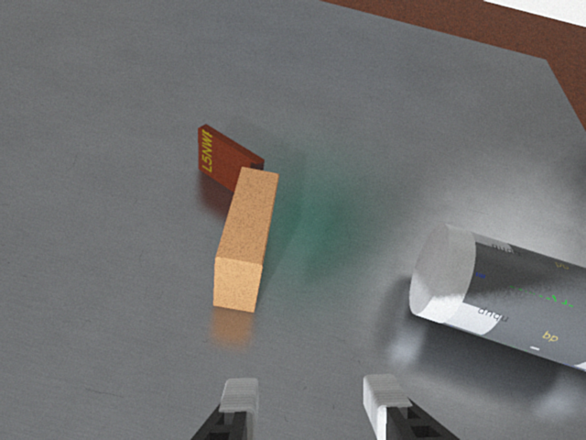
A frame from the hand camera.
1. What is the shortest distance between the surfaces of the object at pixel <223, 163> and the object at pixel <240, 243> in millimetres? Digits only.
14
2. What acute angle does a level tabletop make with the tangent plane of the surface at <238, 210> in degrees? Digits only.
0
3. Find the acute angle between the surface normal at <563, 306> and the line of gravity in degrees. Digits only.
37
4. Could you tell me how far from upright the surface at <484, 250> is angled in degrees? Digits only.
88
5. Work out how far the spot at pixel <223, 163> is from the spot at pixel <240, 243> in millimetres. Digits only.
97
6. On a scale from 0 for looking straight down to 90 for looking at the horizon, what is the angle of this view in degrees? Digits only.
43
